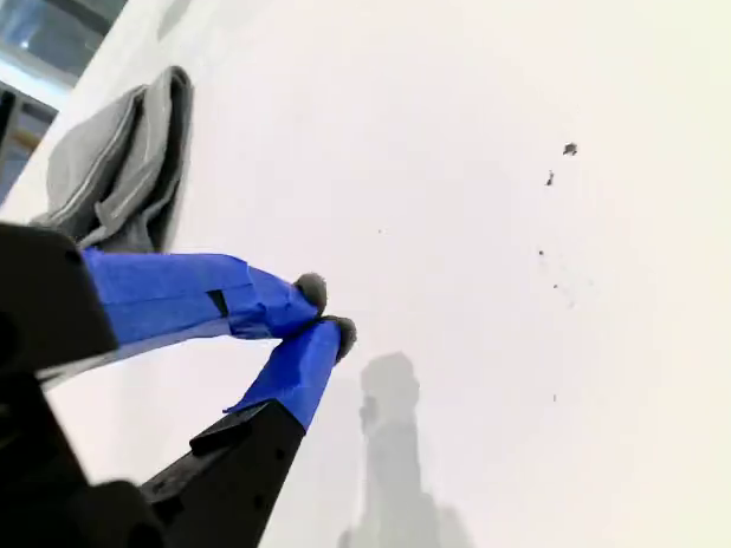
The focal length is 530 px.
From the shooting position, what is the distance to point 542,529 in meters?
0.12

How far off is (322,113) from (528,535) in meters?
0.20

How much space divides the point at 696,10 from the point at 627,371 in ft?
0.30

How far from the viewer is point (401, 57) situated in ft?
0.71

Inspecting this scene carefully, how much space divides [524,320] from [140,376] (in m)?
0.23

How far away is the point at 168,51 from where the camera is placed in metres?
0.51

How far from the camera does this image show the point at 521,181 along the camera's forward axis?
0.15 meters

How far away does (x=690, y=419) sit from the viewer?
10.2 centimetres

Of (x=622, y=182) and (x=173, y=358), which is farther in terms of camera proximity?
(x=173, y=358)

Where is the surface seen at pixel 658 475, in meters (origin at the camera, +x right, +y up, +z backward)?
(0.056, -0.039, -0.103)

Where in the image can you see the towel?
(124, 168)

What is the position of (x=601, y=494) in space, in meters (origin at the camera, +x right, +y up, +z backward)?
(0.048, -0.045, -0.109)

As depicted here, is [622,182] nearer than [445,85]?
Yes

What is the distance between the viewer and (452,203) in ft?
0.55

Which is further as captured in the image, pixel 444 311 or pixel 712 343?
pixel 444 311

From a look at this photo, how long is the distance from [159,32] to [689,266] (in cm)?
58.9

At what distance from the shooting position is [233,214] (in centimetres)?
28.1

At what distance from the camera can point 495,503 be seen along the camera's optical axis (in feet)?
0.41
